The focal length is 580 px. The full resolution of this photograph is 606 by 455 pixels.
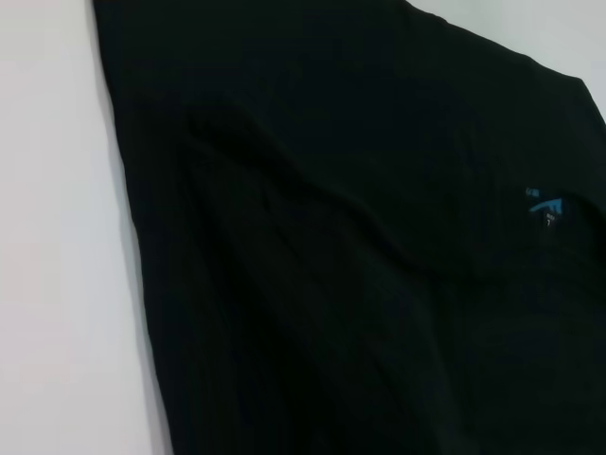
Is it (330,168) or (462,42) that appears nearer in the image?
(330,168)

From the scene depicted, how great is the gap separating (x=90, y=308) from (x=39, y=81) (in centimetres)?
9.5

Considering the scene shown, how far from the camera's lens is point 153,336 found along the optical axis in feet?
0.64

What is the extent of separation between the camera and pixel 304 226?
259 mm

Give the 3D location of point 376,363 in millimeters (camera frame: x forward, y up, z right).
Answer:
(235, -54, 32)

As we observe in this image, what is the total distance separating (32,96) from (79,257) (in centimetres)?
6.8

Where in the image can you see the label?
(546, 203)

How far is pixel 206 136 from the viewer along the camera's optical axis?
0.817ft

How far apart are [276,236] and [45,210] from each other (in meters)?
0.09

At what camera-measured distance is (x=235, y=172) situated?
0.808 ft

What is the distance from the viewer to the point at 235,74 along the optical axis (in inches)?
11.14

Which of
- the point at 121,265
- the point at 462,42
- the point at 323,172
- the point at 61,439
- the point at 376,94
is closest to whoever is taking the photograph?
the point at 61,439

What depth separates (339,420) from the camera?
218 mm

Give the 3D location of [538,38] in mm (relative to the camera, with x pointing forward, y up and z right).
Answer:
(579, 191, 240)

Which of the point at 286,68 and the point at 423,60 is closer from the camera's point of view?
the point at 286,68

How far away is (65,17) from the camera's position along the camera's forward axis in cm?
24.7

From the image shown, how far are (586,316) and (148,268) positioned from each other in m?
0.28

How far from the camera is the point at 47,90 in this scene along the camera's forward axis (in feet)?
0.73
